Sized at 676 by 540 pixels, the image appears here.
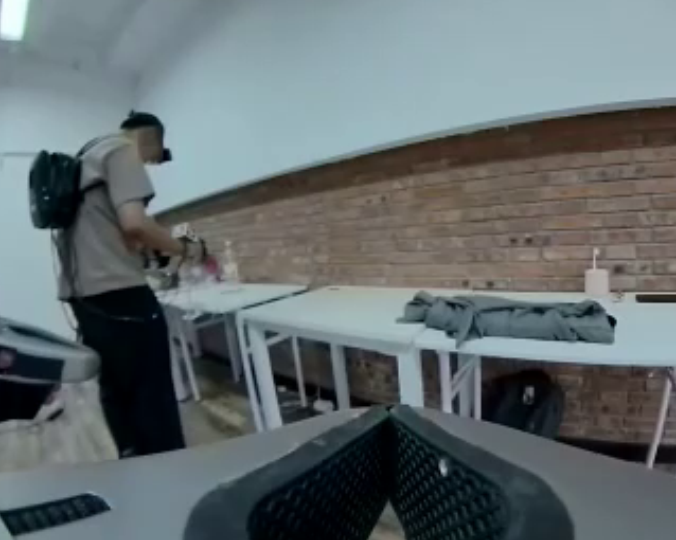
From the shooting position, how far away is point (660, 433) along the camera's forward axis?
0.731m

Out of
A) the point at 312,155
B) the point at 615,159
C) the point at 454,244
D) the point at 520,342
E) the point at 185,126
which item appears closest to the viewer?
the point at 520,342

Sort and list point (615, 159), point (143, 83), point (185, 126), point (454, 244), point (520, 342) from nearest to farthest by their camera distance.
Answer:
point (520, 342)
point (615, 159)
point (454, 244)
point (185, 126)
point (143, 83)

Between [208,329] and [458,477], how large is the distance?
3.037 m

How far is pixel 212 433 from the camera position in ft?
5.652

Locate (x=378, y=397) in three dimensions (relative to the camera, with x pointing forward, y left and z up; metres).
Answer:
(1.704, -0.210, -0.709)

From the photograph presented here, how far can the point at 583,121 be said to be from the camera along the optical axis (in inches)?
34.87

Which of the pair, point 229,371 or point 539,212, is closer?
point 539,212

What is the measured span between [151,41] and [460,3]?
3.167m

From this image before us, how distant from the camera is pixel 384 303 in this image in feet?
4.079

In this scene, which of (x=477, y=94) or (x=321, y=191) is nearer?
(x=477, y=94)

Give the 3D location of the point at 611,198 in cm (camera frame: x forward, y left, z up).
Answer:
(87.0, -96.5, 25.4)

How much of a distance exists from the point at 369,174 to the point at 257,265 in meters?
1.092

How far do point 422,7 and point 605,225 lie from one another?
1165 mm

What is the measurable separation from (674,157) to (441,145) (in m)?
0.922

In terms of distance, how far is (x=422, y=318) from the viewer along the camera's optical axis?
0.911 m

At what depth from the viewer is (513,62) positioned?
0.903 m

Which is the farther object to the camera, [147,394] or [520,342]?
[147,394]

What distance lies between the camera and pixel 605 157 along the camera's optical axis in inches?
33.92

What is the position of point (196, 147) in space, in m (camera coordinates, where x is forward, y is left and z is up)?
(2.391, 1.151, 0.958)

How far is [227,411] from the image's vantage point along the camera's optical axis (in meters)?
1.952

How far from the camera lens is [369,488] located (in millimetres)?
95

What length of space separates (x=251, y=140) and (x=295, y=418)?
67.28 inches
